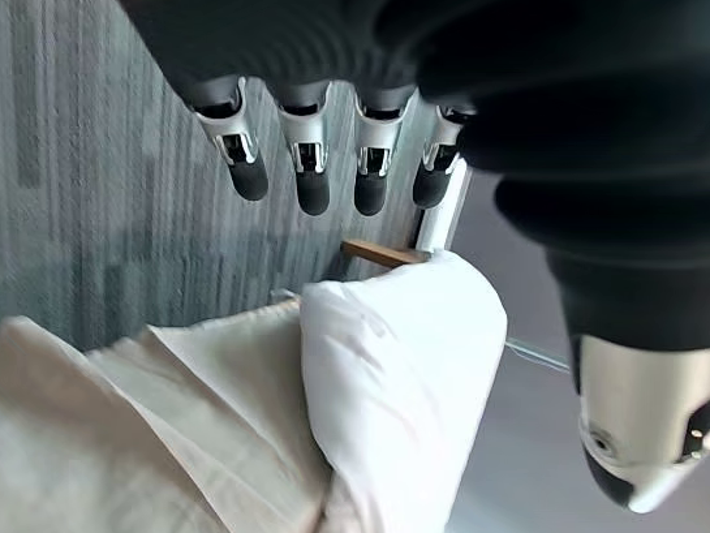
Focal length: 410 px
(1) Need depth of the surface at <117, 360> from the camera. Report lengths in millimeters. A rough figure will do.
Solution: 412 millimeters
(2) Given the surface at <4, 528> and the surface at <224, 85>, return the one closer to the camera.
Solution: The surface at <224, 85>
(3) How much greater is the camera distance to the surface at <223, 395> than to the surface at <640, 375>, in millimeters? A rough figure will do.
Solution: 332 millimeters
